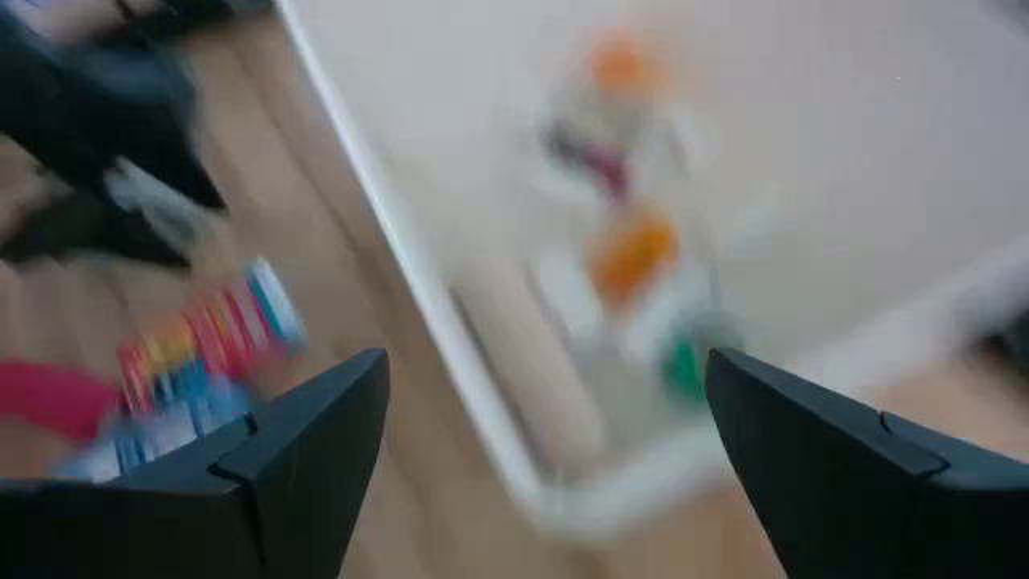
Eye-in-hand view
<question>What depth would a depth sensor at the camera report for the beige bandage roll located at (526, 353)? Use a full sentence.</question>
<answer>The camera sees the beige bandage roll located at (526, 353) at a depth of 36.8 cm.</answer>
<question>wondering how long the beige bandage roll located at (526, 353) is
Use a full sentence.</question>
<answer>Judging from the image, the beige bandage roll located at (526, 353) is about 17.5 cm long.</answer>
